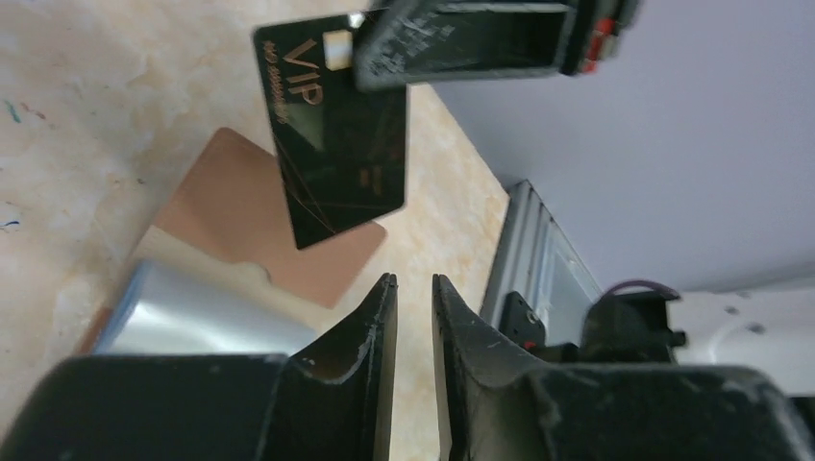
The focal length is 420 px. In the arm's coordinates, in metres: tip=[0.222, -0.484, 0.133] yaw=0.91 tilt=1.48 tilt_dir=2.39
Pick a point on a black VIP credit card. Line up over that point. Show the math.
Black VIP credit card: pixel (337, 125)
Spot straight below the gripper: (272, 345)
Gap right in the image ≈ -0.044 m, ignoring height (the point only appears right of the landing spot because of the viewpoint)
Gap up in the image ≈ 0.045 m
Image right, in the arm's axes = (cos(yaw), sin(yaw)) = (cos(0.91), sin(0.91)) = (0.614, 0.790)
Image up, in the arm's axes = (-sin(yaw), cos(yaw)) = (-0.790, 0.614)
Move = gap right × image right + gap up × image up = -0.044 × (0.614, 0.790) + 0.045 × (-0.790, 0.614) = (-0.063, -0.007) m
Goal = tip + move = (0.222, -0.484) + (-0.063, -0.007) = (0.159, -0.491) m
Length of the move = √((-0.063)² + (-0.007)²) = 0.063 m
Lined up already (within 0.02 m)? 0.063 ≥ 0.02, so no
